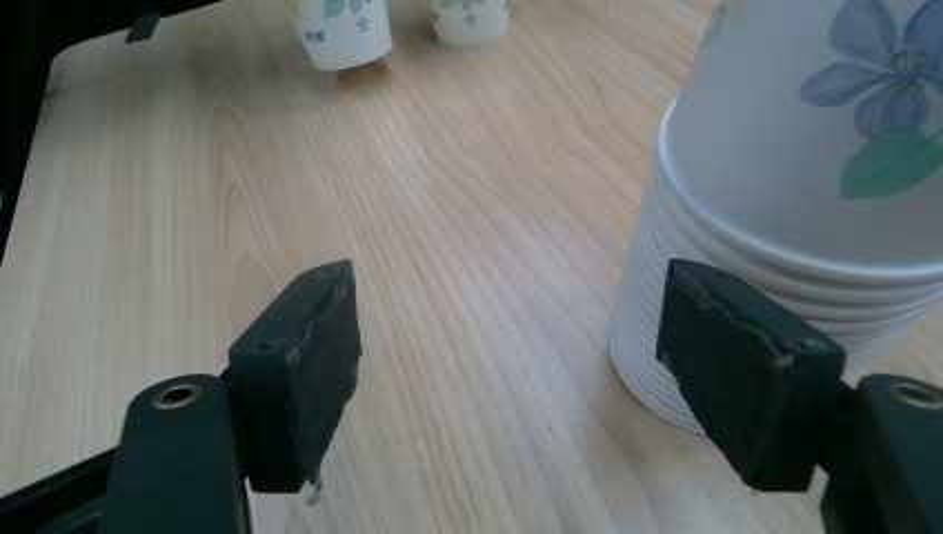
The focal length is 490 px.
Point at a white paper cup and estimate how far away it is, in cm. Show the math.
Location: (341, 27)
Endpoints: (301, 35), (390, 35)
Span in the image = 390 - 301 = 89 px
True span: about 5.4 cm
Depth = focal length * true span / span in the image = 490 * 5.4 / 89 = 29.7 cm
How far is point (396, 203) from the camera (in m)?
0.253
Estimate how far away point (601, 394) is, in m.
0.180
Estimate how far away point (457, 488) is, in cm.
16.6
